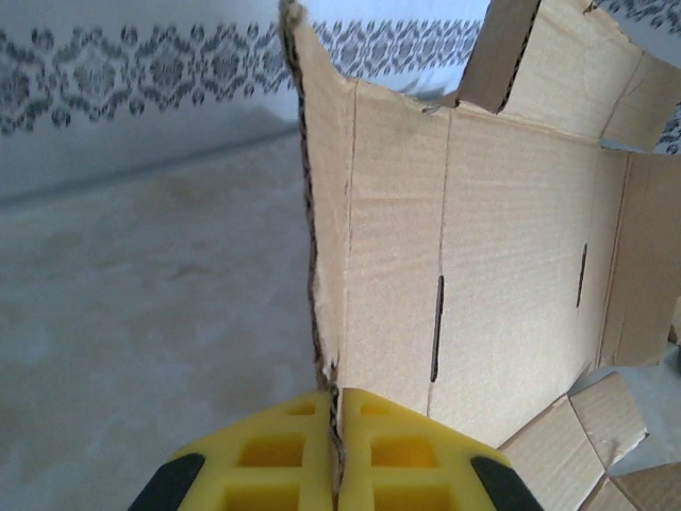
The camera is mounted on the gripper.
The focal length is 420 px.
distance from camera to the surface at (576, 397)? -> 26.1 centimetres
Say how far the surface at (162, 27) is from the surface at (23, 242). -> 19.8 centimetres
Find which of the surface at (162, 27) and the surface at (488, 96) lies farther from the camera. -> the surface at (162, 27)
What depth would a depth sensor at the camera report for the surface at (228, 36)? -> 38.1 centimetres
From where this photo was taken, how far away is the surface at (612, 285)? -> 27.9 centimetres
